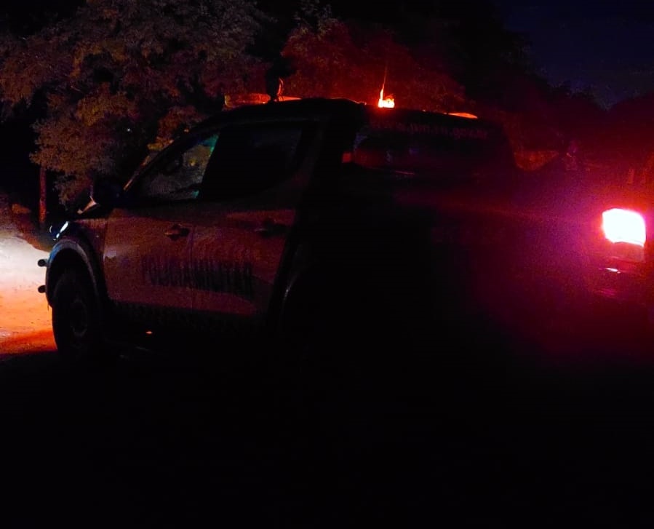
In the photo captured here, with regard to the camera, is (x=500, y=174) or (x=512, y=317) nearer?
(x=512, y=317)

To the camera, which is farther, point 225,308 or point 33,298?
point 33,298

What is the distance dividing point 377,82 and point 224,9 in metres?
2.88

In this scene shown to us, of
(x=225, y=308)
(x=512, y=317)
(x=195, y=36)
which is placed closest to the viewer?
(x=512, y=317)

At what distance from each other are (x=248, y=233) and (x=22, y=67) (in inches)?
432

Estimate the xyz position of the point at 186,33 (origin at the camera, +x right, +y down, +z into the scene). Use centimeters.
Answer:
(-230, -378, 1359)

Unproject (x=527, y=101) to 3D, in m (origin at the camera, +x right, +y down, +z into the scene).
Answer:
(4.99, -4.05, 20.66)

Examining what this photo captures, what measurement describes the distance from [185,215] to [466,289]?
208 centimetres

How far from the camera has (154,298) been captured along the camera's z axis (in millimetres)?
5570

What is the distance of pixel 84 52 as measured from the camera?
43.3 ft

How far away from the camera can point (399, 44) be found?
1509 centimetres

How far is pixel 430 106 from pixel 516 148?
2898mm

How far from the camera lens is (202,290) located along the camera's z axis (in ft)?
16.8

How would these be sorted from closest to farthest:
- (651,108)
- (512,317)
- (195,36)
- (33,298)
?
(512,317)
(33,298)
(195,36)
(651,108)

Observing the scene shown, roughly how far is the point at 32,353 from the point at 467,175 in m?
4.30

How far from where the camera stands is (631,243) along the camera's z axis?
4.66 meters

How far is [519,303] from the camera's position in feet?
13.3

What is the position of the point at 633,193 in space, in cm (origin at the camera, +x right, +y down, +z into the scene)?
(187, -43, 508)

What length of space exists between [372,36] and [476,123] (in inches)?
388

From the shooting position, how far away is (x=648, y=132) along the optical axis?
1499 cm

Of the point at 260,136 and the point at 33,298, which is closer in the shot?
the point at 260,136

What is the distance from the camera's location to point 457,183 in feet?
14.9

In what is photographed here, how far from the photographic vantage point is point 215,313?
16.5ft
